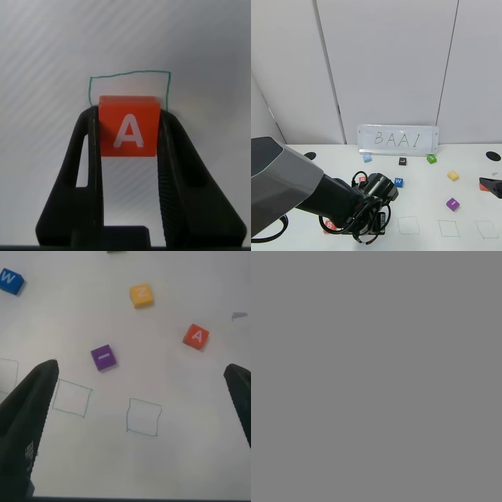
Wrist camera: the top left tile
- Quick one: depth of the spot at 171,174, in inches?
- 3.3 in
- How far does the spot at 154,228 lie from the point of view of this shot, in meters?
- 0.157 m
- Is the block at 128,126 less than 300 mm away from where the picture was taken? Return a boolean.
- true
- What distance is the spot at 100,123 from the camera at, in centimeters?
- 10.9 cm
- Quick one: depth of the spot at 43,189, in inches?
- 5.5 in
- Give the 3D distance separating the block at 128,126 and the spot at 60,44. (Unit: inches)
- 2.1 in
